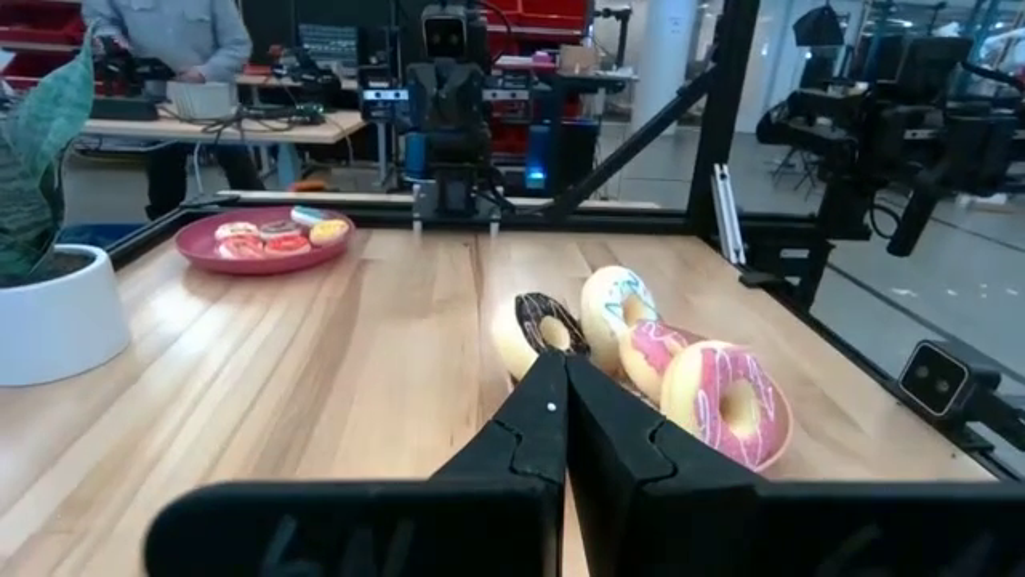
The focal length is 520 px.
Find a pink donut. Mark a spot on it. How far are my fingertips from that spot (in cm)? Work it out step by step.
Where the fingertips would meet: pixel (564, 384), depth ~ 11.0 cm
Pink donut: pixel (721, 399), depth ~ 30.4 cm
Forward = object depth - fingertip depth = 30.4 - 11.0 = 19.4 cm
Right of the fingertips ~ 11.0 cm
Down from the fingertips ~ 4.3 cm
Straight-line distance = sqrt(forward**2 + right**2 + down**2) = sqrt(19.4**2 + 11.0**2 + 4.3**2) = 22.7 cm
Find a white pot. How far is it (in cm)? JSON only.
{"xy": [66, 334], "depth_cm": 37.6}
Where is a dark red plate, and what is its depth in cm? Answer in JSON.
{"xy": [197, 242], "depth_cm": 59.2}
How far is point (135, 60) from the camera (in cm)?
219.4
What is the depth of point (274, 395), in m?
0.38
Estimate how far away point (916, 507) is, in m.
0.03
